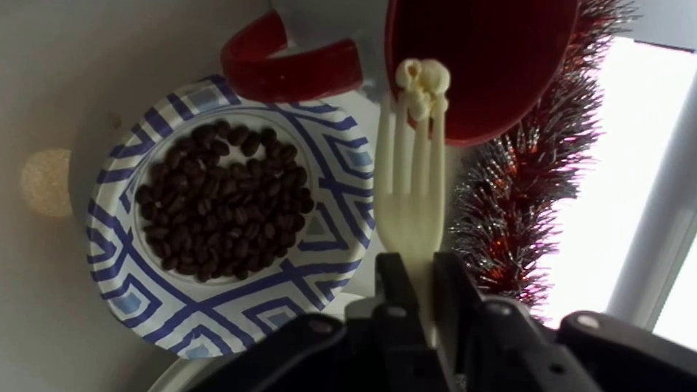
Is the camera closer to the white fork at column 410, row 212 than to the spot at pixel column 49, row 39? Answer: Yep
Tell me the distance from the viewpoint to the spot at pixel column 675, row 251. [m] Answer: 0.429 m
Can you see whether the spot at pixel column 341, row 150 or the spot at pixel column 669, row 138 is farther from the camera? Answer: The spot at pixel column 669, row 138
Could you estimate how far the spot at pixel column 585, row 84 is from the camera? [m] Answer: 0.333 m
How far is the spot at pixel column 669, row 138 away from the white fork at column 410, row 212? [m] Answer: 0.347 m
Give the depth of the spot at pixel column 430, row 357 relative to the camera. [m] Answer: 0.101 m
